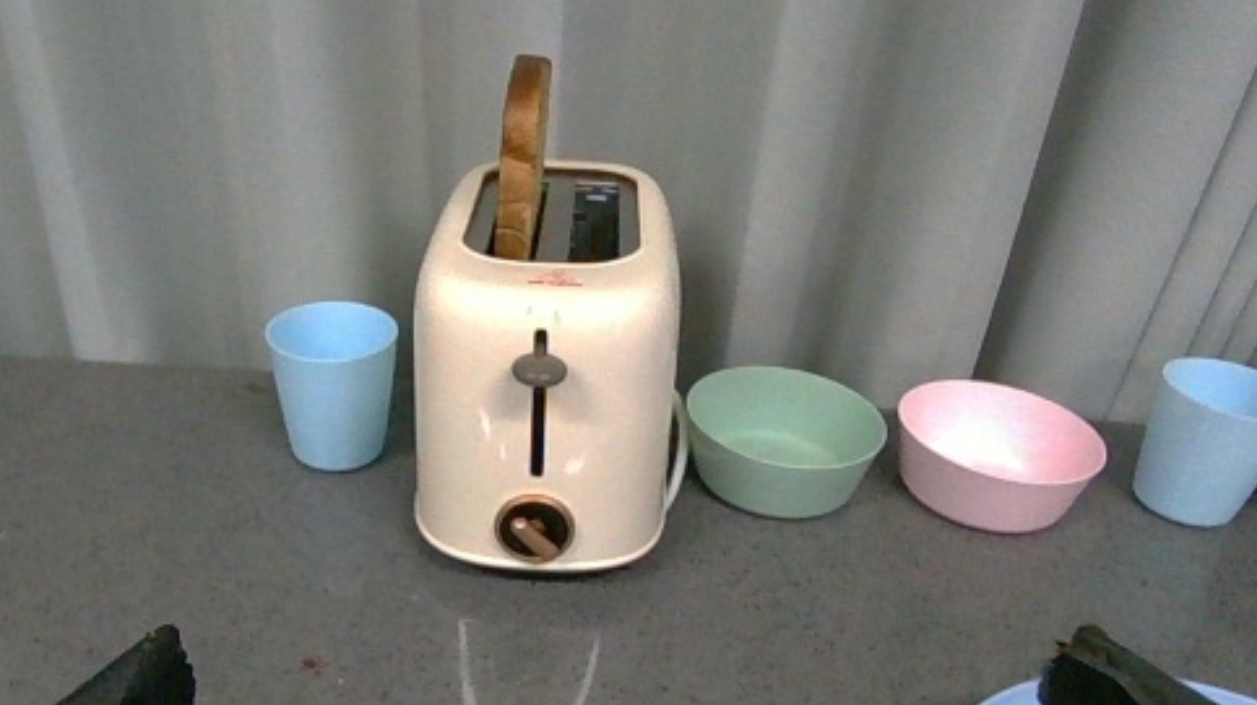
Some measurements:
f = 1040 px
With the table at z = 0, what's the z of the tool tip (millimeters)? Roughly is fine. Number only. 280
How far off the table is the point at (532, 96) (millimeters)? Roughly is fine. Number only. 234
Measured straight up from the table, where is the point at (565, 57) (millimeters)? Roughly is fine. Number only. 227
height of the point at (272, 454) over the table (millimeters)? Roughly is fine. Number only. 0
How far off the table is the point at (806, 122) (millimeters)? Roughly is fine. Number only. 196
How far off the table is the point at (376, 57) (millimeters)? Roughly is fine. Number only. 219
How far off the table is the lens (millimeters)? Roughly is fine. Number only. 350
